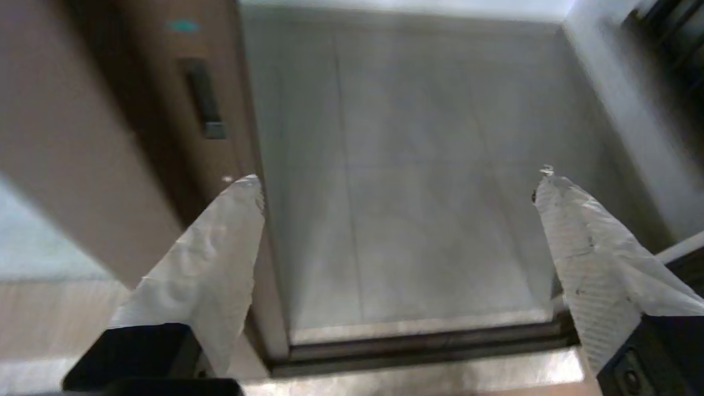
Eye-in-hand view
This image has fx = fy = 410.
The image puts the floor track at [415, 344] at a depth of 1.27 meters.
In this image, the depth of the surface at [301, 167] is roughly 1.54 meters.
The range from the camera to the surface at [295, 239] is 1.42 meters.
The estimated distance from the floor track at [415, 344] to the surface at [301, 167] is 0.75 meters.
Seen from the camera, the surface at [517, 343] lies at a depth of 1.30 meters.
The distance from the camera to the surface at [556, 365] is 1.27 meters.
